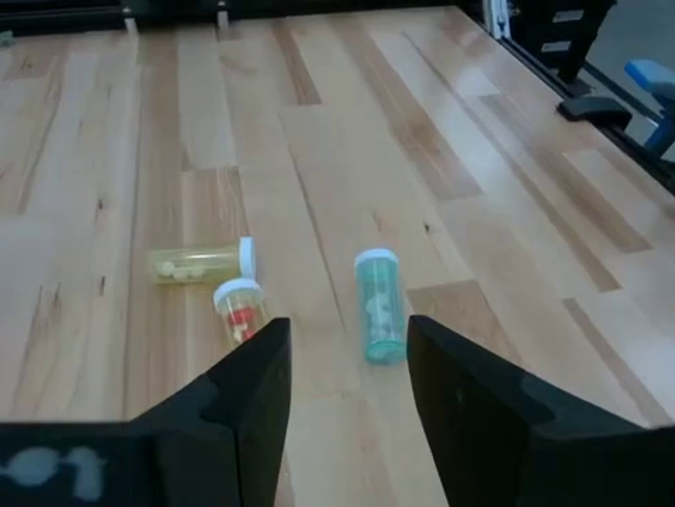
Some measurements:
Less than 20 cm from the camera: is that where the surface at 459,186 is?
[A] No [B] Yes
A
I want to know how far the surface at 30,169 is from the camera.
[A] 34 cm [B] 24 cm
A
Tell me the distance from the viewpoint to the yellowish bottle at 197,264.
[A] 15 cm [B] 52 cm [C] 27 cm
C
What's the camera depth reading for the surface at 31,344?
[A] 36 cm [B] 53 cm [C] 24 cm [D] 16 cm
C
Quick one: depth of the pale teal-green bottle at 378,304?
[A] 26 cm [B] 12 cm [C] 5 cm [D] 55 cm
A
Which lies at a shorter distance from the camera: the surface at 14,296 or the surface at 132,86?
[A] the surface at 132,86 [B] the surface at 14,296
B
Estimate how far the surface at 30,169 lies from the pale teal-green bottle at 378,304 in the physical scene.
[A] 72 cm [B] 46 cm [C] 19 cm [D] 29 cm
D
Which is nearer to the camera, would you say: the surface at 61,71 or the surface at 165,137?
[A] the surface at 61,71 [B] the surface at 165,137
B
